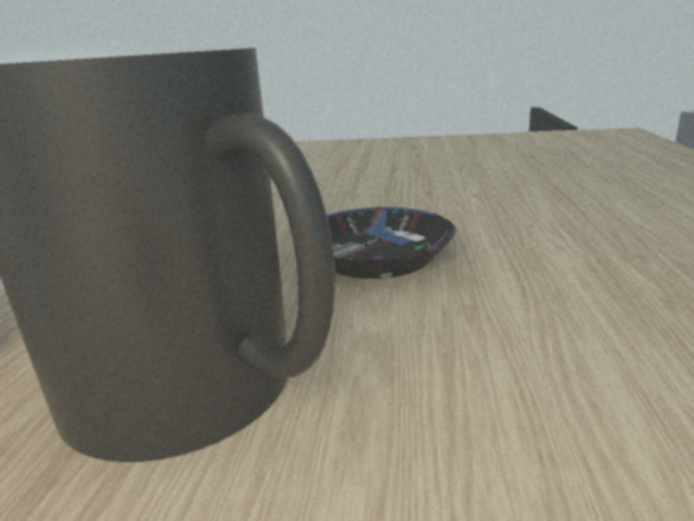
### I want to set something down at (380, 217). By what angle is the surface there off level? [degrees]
51

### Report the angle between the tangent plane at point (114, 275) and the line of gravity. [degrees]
1

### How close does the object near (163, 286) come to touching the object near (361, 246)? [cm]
5

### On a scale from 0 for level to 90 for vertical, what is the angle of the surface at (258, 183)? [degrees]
90

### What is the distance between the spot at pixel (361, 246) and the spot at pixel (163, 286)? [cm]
18

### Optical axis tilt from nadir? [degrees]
68

